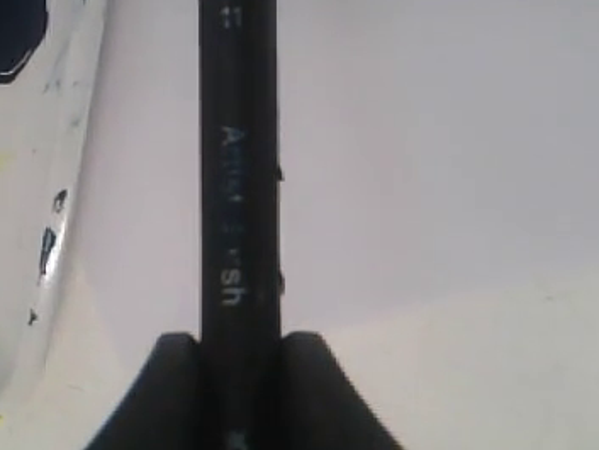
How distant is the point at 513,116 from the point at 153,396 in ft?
0.45

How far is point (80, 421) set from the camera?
239 mm

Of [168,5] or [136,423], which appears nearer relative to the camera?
[136,423]

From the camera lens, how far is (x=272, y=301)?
0.352ft

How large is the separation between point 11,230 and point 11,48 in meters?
0.05

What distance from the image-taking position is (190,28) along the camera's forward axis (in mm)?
202

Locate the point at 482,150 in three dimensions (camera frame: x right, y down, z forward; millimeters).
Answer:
(45, -19, 211)

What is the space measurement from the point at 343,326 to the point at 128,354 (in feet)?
0.20

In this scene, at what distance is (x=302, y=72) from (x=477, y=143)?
47mm

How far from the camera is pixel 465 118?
0.21 metres

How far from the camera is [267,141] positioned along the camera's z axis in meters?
0.10

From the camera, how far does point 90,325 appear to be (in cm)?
22.8

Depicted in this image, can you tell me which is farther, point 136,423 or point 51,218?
point 51,218

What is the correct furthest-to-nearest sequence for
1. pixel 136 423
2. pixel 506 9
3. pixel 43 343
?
1. pixel 43 343
2. pixel 506 9
3. pixel 136 423

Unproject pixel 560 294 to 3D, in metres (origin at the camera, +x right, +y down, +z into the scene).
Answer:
(0.066, 0.017, 0.223)

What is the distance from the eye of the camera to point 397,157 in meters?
0.21

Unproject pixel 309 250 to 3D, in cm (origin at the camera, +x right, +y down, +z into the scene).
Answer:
(0.3, 0.7, 22.0)

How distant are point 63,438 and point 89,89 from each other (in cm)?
10.5

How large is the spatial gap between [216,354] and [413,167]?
11.9 cm

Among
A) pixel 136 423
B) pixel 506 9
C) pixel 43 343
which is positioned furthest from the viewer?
pixel 43 343

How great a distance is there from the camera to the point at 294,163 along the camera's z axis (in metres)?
0.21

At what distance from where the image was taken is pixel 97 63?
0.20 m

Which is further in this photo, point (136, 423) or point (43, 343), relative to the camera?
point (43, 343)
